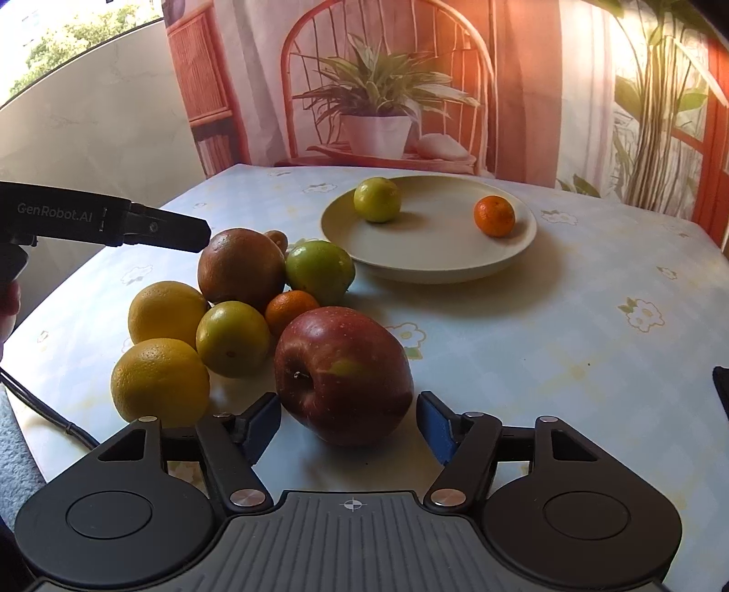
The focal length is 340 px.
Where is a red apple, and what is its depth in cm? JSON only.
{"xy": [342, 373], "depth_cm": 11.8}
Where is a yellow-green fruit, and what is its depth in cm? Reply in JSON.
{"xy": [160, 379], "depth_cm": 14.9}
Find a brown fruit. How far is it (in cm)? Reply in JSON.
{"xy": [241, 266], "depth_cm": 21.2}
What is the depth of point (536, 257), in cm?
26.3
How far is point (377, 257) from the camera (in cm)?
28.1
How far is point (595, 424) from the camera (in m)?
0.143
